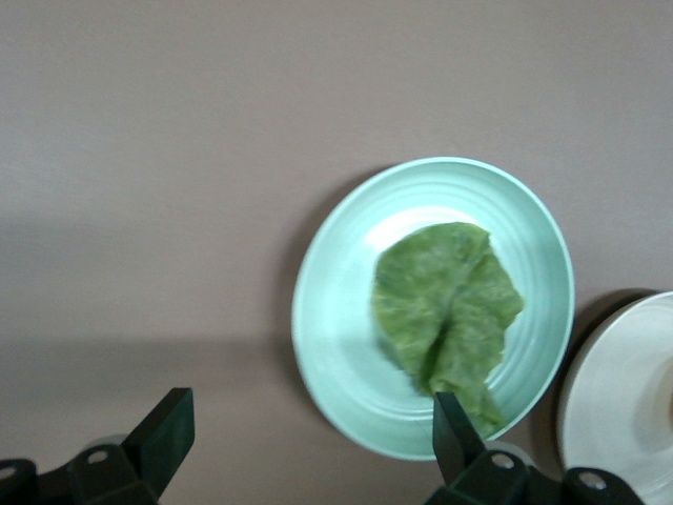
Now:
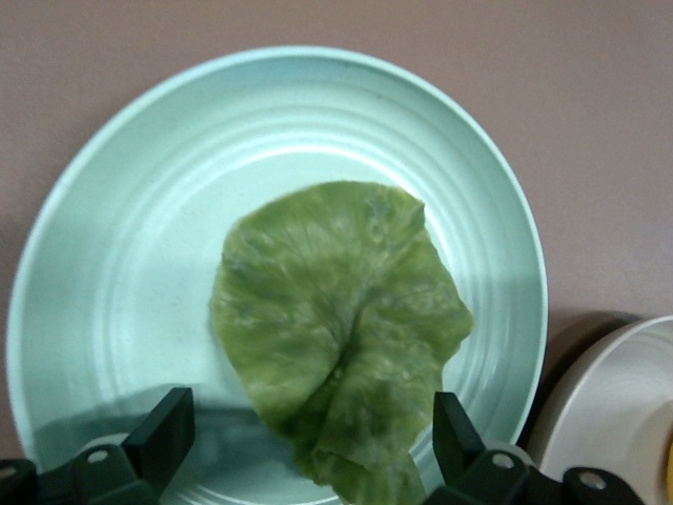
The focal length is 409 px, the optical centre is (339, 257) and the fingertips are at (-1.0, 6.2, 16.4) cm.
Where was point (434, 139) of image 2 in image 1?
[495, 191]
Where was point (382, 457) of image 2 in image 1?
[469, 383]
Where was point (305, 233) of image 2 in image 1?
[419, 258]
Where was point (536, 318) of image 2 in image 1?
[566, 300]
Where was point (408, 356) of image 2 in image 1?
[483, 325]
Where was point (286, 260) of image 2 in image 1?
[409, 274]
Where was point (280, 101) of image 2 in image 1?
[404, 185]
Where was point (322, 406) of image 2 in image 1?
[434, 355]
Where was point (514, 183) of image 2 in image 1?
[547, 214]
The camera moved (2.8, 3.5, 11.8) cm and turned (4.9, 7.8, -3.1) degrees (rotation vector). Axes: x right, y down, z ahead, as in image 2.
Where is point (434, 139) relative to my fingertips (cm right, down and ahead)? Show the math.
Same point in image 1: (495, 191)
Lens distortion: small
Without the rotation = (495, 191) rotated by (-4.9, -7.8, 3.1) degrees = (435, 235)
Disparity in y = 235 - 139 = 96 px
Pixels from centre = 235 - 257 = -22 px
Depth = (focal length · move down - pixels from centre · move ahead) / disparity = (409 · 3.5 - (-22) · 11.8) / 96 = (1431.5 - (-259.6)) / 96 = 1691.1 / 96 = 17.6 cm
Right of the camera = (x - centre x) · depth / focal length = (434 - 339) · 17.6 / 409 = 4.1 cm
Down from the camera = (y - centre y) · depth / focal length = (139 - 257) · 17.6 / 409 = -5.1 cm
Offset = (right, down, depth) - fingertips = (4.1, -5.1, 17.6) - (-1.0, 6.2, 16.4) = (5.1, -11.3, 1.2) cm
If I closed now, would that point be between the fingertips? no
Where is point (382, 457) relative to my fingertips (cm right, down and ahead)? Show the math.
Same point in image 1: (469, 383)
Lens distortion: small
Without the rotation = (469, 383) rotated by (-4.9, -7.8, 3.1) degrees = (405, 423)
Disparity in y = 423 - 457 = -34 px
Pixels from centre = 423 - 257 = 166 px
Depth = (focal length · move down - pixels from centre · move ahead) / disparity = (409 · 3.5 - 166 · 11.8) / (-34) = (1431.5 - 1958.8) / (-34) = -527.3 / (-34) = 15.5 cm
Right of the camera = (x - centre x) · depth / focal length = (382 - 339) · 15.5 / 409 = 1.6 cm
Down from the camera = (y - centre y) · depth / focal length = (457 - 257) · 15.5 / 409 = 7.6 cm
Offset = (right, down, depth) - fingertips = (1.6, 7.6, 15.5) - (-1.0, 6.2, 16.4) = (2.6, 1.4, -0.9) cm
If I closed now, would that point be between the fingertips? maybe
